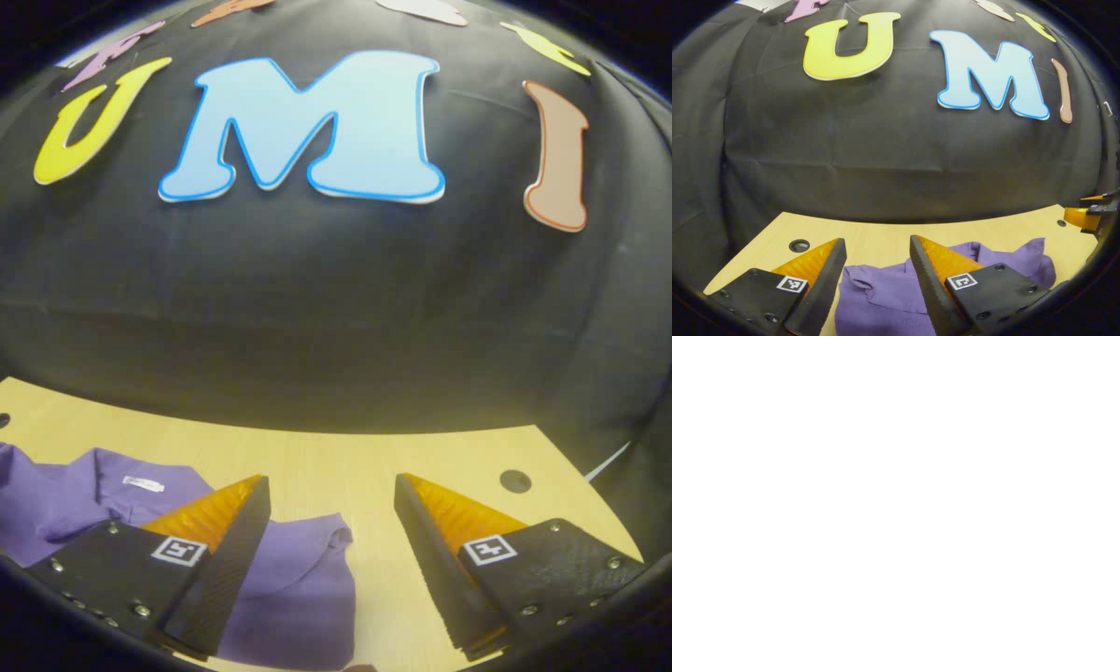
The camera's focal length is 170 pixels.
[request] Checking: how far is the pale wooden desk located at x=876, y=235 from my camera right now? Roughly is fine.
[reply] 18 inches
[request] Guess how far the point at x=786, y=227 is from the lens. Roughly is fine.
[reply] 17 inches
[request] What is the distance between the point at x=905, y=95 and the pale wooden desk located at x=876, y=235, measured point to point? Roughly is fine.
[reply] 18 inches
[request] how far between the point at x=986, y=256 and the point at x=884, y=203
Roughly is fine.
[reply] 14 inches
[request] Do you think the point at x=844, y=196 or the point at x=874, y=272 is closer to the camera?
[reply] the point at x=874, y=272
